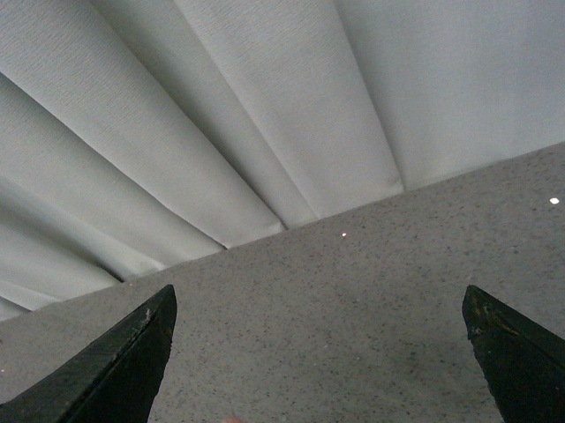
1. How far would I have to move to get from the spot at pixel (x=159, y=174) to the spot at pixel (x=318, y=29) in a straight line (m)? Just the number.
0.173
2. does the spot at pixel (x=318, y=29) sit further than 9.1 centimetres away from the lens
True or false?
true
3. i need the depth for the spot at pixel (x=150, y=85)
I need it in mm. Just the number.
263
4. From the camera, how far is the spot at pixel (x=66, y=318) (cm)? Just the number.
51.0
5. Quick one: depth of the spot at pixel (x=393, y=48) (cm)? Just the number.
26.5
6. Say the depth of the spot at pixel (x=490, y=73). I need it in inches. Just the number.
10.5
